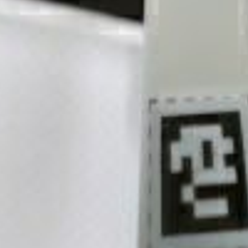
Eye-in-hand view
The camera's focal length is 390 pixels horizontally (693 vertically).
measured depth of the point at x=8, y=246 (centimetres): 27.4
distance from the point at x=8, y=246 to the point at x=112, y=11 (centimetres): 11.2
lens-to-point at x=112, y=11 distance (centimetres): 26.9
the point at x=100, y=65 depth estimate (centimetres): 26.8
the point at x=75, y=167 camera range (centimetres): 27.0
the point at x=31, y=142 distance to camera (centimetres): 27.2
the point at x=36, y=179 depth estimate (centimetres): 27.2
the point at x=6, y=221 z distance from camera (centimetres): 27.4
